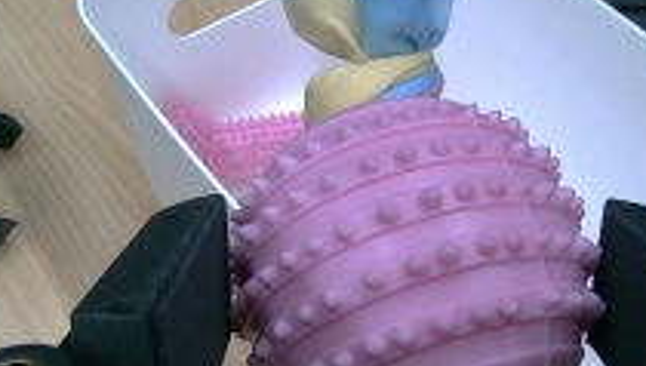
* **larger camera distance point <266, 210> or point <84, 90>:** point <84, 90>
* **point <635, 41> minus the pink studded rubber ball @ <416, 296> depth (mm):** 204
* **nearest to cam (point <253, 50>|point <429, 213>):** point <429, 213>
* **foreground pick, point <426, 124> vs point <524, 38>:** point <426, 124>
* **dist point <253, 50> to point <266, 210> (mm):** 308
